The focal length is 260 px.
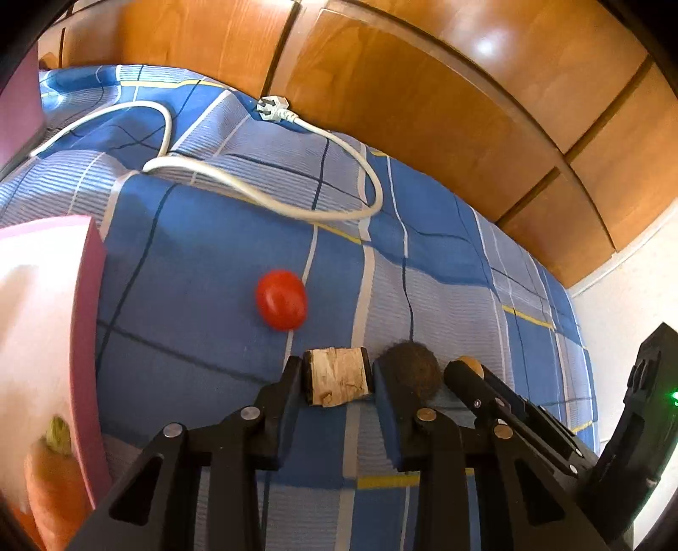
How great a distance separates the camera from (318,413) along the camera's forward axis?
4.79 inches

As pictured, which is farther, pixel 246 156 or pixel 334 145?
pixel 334 145

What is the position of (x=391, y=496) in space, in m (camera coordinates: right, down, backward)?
(0.030, 0.111, -0.110)

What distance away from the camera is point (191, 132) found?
163mm

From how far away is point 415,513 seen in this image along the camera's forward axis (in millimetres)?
107

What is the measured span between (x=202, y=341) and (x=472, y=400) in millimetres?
146

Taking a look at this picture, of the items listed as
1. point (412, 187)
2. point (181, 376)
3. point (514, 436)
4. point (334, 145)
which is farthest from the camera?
point (412, 187)

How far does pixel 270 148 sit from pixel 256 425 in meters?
0.204

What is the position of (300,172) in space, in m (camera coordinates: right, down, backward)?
(-0.028, -0.094, -0.183)

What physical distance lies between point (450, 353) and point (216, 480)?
0.169 meters

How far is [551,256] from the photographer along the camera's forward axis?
39.3 cm

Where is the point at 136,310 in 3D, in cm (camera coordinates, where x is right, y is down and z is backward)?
(-10.1, 0.8, -10.3)

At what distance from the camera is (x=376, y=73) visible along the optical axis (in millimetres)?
197

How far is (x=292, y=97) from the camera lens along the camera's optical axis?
225mm

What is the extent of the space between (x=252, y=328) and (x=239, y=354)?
1.6 cm

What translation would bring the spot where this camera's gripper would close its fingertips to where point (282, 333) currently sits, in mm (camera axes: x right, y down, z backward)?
(-28, -15, -2)

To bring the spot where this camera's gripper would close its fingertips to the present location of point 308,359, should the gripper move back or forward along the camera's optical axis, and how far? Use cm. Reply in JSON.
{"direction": "back", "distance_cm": 1.9}

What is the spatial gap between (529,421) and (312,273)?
0.174 m

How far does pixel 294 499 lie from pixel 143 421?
78mm

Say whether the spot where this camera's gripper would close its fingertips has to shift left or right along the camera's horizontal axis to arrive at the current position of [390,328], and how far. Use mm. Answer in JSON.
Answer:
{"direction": "right", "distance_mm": 34}

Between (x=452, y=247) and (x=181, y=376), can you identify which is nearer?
(x=181, y=376)

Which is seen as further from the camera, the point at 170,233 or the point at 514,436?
the point at 170,233

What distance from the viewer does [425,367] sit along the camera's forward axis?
0.137 m

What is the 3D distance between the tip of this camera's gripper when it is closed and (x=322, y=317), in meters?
0.028

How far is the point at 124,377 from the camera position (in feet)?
0.284

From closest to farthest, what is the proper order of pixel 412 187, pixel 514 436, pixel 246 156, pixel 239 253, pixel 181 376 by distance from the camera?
pixel 514 436 → pixel 181 376 → pixel 239 253 → pixel 246 156 → pixel 412 187

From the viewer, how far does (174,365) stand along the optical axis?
0.101 metres
